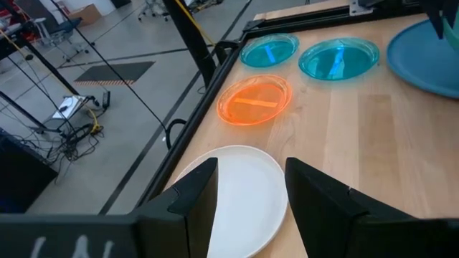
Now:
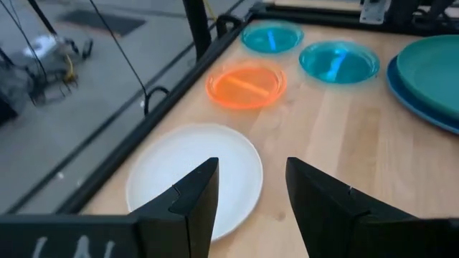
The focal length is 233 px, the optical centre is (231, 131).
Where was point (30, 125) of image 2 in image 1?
[69, 181]
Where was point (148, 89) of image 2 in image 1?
[167, 124]
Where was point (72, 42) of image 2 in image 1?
[92, 97]
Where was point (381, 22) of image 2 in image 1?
[371, 11]
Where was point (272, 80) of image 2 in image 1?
[278, 91]
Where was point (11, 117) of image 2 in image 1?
[52, 177]
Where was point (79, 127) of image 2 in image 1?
[111, 173]
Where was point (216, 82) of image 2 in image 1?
[226, 105]
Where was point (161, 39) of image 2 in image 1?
[169, 74]
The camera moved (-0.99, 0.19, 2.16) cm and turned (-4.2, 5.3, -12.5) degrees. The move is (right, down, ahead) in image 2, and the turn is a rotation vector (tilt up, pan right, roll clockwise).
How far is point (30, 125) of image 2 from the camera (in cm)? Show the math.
Match in image 1: (69, 181)
Lens distortion: small
Without the rotation = (69, 181) rotated by (4.2, -5.3, 12.5) degrees = (31, 126)
Parallax in x = 31 - 30 = 1 px, too small to triangulate
Depth: about 181.0 cm
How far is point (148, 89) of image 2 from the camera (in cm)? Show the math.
Match in image 1: (167, 124)
Lens distortion: small
Without the rotation = (167, 124) rotated by (4.2, -5.3, 12.5) degrees = (148, 90)
Parallax in y = 90 - 89 = 1 px, too small to triangulate
Depth: about 197.7 cm
